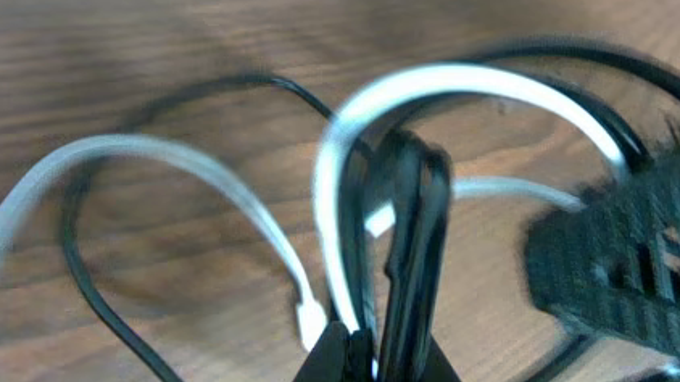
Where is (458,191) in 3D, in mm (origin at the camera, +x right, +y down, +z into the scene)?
(64, 0, 276)

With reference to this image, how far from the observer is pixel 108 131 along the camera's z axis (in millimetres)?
212

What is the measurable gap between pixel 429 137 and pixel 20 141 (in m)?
0.183

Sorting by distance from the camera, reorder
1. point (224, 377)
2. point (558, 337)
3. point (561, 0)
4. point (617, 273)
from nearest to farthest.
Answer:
point (617, 273), point (224, 377), point (558, 337), point (561, 0)

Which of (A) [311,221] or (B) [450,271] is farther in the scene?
(B) [450,271]

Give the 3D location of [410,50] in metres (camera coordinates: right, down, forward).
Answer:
(0.040, -0.079, 0.288)

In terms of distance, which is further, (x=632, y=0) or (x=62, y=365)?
(x=632, y=0)

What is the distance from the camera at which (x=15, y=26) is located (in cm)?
20.7

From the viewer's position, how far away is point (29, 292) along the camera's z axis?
18.8 centimetres

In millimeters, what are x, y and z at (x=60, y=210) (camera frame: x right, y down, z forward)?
(-101, 7, 198)

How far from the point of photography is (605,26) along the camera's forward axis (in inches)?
14.85

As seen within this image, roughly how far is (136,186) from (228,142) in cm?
4.2

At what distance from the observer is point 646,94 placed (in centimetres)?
37.7

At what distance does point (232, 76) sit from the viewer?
9.44 inches

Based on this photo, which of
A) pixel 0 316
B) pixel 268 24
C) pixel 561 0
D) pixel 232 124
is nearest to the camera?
pixel 0 316

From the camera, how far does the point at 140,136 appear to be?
0.709 feet

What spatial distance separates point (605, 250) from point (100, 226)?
176mm

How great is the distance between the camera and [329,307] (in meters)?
0.230

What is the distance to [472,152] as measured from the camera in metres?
0.287

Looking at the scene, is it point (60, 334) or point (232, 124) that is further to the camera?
point (232, 124)

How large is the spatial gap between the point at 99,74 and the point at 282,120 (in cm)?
7.8

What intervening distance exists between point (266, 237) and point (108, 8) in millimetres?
118
